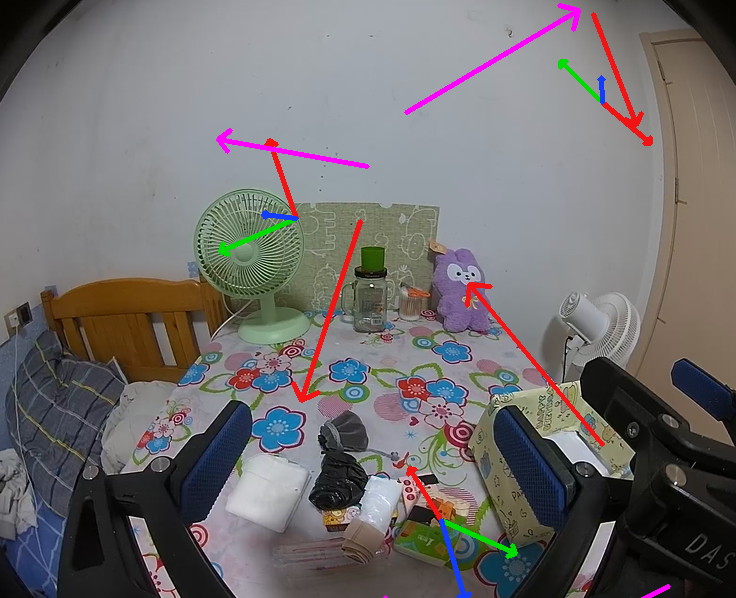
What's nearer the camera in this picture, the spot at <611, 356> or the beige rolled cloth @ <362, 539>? The beige rolled cloth @ <362, 539>.
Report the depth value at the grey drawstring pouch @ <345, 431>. About 33 cm from the camera.
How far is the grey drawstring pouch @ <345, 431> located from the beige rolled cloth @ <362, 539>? ~15 cm
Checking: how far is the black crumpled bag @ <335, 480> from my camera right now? 24 cm or so.
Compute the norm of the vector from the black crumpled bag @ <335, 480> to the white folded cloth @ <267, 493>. Approximately 8 cm.
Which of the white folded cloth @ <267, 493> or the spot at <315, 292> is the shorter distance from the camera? The white folded cloth @ <267, 493> is closest.
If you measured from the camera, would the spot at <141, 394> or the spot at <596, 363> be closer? The spot at <596, 363>, it seems.
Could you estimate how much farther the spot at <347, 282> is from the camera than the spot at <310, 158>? Roughly 12 cm farther from the camera.
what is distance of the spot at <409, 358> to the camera I'd say 56 cm.
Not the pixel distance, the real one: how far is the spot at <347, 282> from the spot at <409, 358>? Around 30 cm, point to point.
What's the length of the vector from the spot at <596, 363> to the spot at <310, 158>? Looks like 72 cm.
